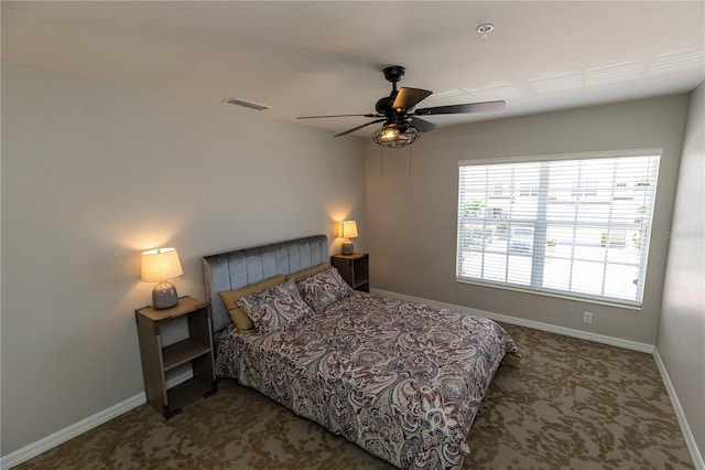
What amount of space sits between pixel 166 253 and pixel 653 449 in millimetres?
3794

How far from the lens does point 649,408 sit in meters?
2.52

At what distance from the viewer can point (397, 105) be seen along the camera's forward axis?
1.94 m

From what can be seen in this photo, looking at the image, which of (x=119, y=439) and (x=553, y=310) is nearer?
(x=119, y=439)

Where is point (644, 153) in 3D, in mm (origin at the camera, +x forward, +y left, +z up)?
(3117, -2911, 806)

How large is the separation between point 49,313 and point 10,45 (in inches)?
66.2

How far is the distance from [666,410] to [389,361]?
2.28 meters

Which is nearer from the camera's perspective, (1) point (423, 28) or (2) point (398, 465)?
(1) point (423, 28)

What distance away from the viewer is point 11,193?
201 cm

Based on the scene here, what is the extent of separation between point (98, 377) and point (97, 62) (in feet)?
7.48

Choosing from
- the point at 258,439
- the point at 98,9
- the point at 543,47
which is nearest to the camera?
the point at 98,9

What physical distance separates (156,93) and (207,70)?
2.56 ft

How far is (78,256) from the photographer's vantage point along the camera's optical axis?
2.30 meters

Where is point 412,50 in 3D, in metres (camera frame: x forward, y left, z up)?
(1.89, -0.36, 1.11)

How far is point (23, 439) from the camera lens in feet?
6.98

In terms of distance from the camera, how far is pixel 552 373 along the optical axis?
301cm

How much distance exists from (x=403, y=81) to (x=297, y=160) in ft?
6.05

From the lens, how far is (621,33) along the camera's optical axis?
1735 mm

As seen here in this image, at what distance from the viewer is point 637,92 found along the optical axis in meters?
2.84

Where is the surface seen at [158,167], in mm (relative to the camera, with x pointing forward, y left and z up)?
(2674, 1660, 578)

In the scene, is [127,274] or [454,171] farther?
[454,171]

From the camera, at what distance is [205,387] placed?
284cm

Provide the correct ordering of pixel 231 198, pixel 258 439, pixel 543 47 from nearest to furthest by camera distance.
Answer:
pixel 543 47 < pixel 258 439 < pixel 231 198
